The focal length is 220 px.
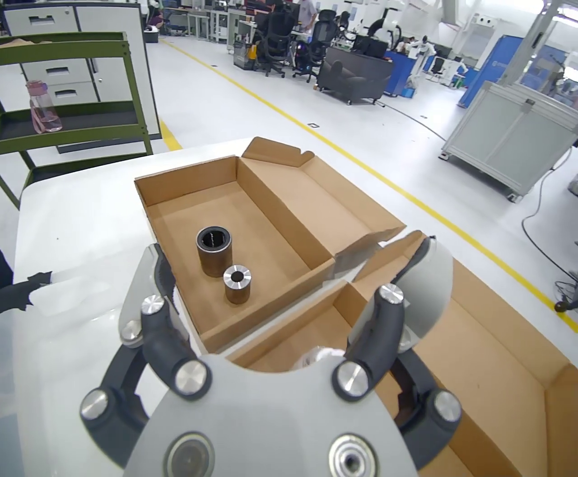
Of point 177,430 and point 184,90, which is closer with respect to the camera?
point 177,430

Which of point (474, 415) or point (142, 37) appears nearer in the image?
point (474, 415)

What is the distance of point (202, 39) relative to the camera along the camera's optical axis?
476.4 centimetres

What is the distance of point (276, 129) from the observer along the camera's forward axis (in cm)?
207.2

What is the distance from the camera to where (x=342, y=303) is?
0.322 meters

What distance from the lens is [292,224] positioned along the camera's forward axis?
38.4 cm

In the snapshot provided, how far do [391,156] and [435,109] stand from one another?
7.784 ft

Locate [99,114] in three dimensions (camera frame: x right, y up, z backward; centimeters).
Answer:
(-92.4, 58.6, -103.7)

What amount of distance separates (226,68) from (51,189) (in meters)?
3.867

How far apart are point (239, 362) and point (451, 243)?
156.1 cm

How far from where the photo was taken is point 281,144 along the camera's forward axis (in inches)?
20.45

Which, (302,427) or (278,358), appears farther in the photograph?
(278,358)

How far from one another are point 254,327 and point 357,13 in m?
4.420

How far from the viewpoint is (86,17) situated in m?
1.052

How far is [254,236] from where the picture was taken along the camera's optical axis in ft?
1.361

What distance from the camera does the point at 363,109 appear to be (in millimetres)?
2880

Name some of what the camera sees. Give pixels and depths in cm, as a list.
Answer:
- green shelf cart [76, 117]: 99.6 cm

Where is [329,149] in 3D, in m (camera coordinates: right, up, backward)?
(0.428, 0.725, -1.932)
